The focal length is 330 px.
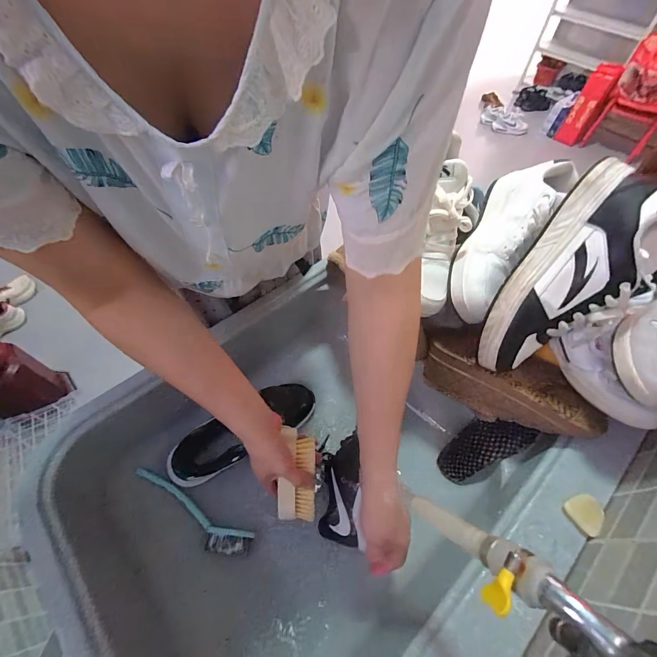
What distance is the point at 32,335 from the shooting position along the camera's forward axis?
126.6 centimetres

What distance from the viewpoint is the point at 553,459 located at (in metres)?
0.449

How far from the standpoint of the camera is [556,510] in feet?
1.346

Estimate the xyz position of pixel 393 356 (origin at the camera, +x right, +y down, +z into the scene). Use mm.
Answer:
(70, 30, 355)

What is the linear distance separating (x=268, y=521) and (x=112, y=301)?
0.446 meters

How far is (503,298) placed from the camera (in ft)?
1.353

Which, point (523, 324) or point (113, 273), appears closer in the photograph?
point (113, 273)

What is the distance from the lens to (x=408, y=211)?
10.70 inches

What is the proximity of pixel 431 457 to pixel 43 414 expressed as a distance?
117.0cm

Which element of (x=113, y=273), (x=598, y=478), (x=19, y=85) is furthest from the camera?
(x=598, y=478)

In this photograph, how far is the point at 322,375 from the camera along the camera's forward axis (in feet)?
2.251

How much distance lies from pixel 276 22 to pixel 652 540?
1.739 ft

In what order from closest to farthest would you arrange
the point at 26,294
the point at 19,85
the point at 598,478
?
the point at 19,85 → the point at 598,478 → the point at 26,294

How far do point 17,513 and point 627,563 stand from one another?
4.358 ft

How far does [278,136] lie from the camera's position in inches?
9.67

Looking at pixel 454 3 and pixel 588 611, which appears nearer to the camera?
pixel 454 3

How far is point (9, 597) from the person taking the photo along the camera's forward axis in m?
0.799

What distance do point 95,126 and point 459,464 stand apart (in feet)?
2.029

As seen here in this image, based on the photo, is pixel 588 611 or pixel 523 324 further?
pixel 523 324

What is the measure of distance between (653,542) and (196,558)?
22.68 inches

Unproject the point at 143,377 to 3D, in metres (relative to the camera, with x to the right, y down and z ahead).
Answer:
(-0.280, 0.074, 0.500)

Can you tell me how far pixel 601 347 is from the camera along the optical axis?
1.411ft

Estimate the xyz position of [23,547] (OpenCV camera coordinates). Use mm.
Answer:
(-842, 604, 912)
